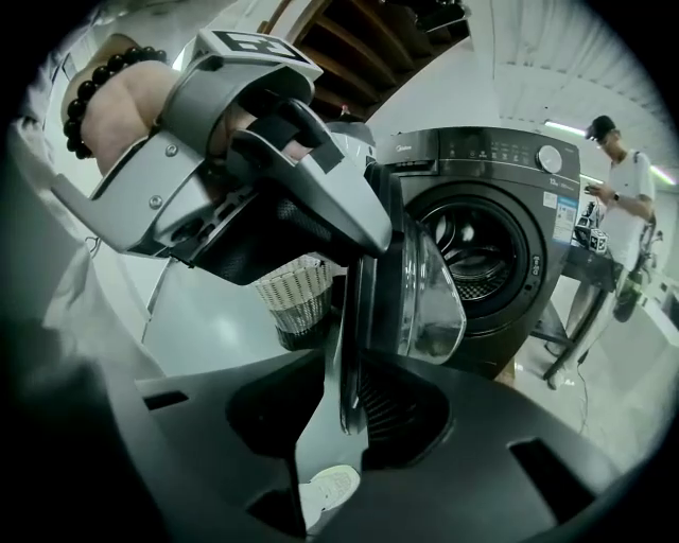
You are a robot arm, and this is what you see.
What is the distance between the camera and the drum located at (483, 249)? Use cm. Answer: ~66.3 centimetres
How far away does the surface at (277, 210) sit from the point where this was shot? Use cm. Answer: ~9.6 centimetres
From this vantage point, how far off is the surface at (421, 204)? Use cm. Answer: ~42.1 centimetres
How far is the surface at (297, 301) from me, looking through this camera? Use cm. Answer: ~62.8 centimetres
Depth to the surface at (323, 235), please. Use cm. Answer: ~11.3 centimetres
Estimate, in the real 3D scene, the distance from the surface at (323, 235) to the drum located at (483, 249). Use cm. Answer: ~93.4 centimetres
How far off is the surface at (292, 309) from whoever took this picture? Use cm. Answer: ~62.7 centimetres
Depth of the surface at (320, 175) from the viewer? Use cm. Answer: ~8.2 centimetres
